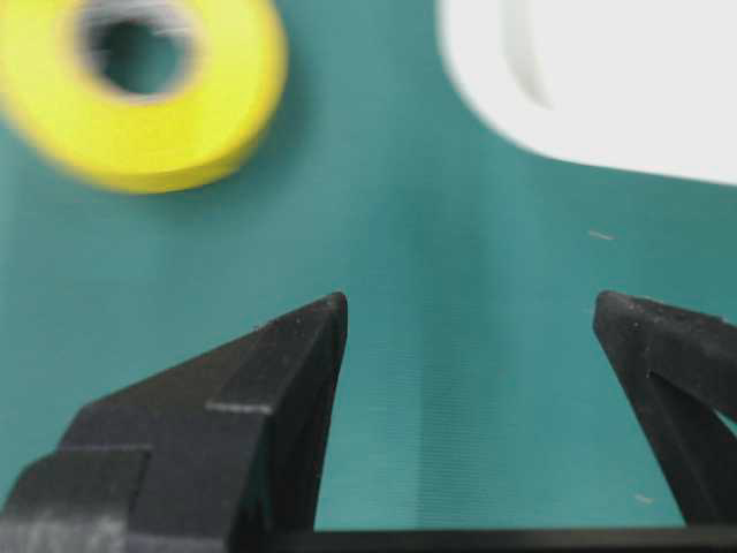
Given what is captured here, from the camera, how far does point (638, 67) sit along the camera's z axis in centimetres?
24.9

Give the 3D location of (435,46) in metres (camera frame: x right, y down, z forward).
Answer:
(0.023, -0.077, 0.239)

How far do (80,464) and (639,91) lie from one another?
22.5 centimetres

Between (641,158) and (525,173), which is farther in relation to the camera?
(525,173)

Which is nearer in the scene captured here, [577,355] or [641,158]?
[641,158]

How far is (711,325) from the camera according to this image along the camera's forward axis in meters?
0.12

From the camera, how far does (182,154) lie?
0.652ft

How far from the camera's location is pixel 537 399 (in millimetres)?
225

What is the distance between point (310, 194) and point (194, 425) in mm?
146

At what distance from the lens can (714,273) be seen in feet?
0.80

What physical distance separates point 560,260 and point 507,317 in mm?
26

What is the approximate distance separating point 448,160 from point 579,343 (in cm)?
7.0

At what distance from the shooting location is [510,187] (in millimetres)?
235

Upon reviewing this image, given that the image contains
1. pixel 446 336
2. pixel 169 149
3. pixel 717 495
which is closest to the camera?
pixel 717 495

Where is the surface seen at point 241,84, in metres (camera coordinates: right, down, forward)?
(-0.034, -0.056, 0.205)

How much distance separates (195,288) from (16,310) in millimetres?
47

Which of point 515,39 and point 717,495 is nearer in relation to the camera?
point 717,495

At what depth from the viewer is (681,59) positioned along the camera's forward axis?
9.92 inches

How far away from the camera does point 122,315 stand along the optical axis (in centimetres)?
20.7

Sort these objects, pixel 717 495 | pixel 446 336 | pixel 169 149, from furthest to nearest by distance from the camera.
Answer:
pixel 446 336
pixel 169 149
pixel 717 495

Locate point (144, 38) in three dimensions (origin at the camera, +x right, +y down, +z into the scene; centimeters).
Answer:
(-6.5, -7.4, 22.2)

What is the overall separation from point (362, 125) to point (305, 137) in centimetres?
1.8

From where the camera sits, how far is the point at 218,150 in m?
0.20
